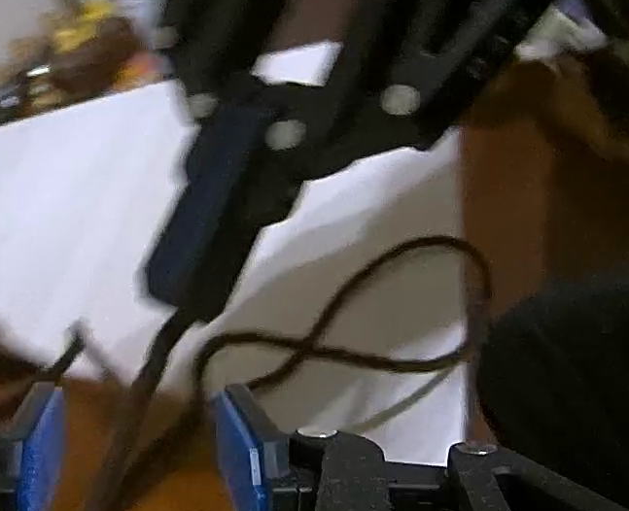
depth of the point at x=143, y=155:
429mm.
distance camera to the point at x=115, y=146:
450mm.
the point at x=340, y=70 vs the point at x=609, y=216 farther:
The point at x=609, y=216.
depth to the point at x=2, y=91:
1691mm.
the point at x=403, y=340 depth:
266mm.
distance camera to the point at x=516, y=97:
1504mm.
